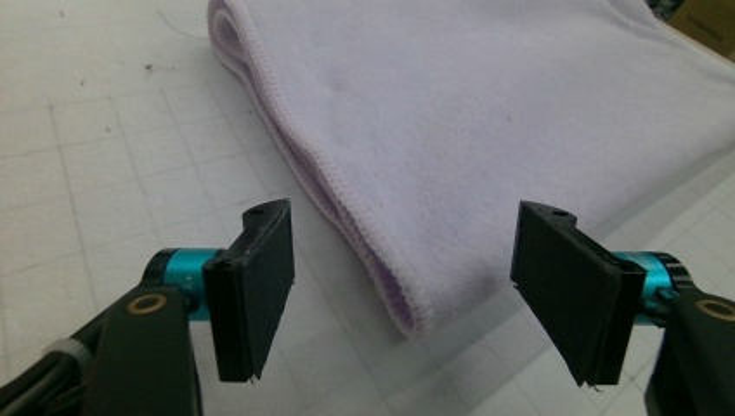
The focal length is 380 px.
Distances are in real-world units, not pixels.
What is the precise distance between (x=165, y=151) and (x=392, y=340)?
0.109 meters

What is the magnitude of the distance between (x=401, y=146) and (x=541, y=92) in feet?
0.338

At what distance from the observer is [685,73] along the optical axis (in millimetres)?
270

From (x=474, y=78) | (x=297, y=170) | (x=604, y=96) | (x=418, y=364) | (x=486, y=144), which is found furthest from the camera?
(x=604, y=96)

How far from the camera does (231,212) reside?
0.134m

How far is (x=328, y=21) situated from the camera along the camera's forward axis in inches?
7.87

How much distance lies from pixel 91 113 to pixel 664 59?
1.193ft

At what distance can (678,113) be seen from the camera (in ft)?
0.758

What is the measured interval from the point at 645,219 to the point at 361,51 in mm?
167

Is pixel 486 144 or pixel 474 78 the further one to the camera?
pixel 474 78

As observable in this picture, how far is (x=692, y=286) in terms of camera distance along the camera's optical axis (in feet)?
0.245

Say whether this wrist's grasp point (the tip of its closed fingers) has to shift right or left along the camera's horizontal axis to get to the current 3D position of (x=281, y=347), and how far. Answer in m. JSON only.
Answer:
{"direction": "left", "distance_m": 0.035}

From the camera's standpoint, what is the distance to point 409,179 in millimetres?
148

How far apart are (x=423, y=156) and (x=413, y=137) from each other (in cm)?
1.2

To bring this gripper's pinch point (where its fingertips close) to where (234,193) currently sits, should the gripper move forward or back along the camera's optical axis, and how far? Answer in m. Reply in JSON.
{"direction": "forward", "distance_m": 0.026}

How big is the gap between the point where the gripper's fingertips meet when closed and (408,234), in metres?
0.016

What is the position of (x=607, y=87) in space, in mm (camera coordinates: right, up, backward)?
(149, 75, -232)

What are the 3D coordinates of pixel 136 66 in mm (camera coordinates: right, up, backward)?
(-106, 65, -170)

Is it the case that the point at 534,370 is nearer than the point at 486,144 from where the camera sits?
Yes

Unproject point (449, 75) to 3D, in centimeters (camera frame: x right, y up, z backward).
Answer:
(4.3, 7.0, -19.8)

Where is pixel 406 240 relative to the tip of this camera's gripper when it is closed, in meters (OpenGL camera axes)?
(0.003, -0.003, -0.010)

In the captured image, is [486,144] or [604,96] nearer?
[486,144]

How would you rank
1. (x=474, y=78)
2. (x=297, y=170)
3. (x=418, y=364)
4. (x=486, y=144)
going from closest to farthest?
(x=418, y=364), (x=297, y=170), (x=486, y=144), (x=474, y=78)

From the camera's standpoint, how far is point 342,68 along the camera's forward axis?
18.3 centimetres

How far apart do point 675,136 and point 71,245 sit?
290 millimetres

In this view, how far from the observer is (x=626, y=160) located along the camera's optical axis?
18.8 centimetres

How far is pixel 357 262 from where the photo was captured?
133 mm
